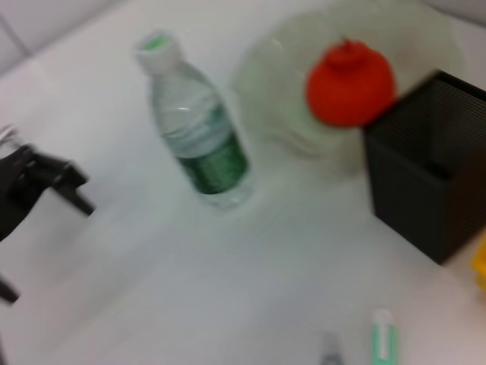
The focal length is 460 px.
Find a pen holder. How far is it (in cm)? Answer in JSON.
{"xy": [429, 175], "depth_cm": 27.9}
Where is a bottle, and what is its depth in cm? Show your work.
Location: (197, 133)
Edges: (160, 133), (224, 106)
Span in pixels = √((224 − 160)² + (133 − 106)²) = 69 px
Physical span ≈ 5.7 cm
Depth = focal length × physical span / span in pixels = 460 × 5.7 / 69 = 38.0 cm
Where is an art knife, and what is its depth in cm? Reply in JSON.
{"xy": [383, 334], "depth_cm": 33.4}
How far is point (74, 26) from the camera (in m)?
0.811
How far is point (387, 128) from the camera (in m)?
0.328
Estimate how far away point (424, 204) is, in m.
0.306
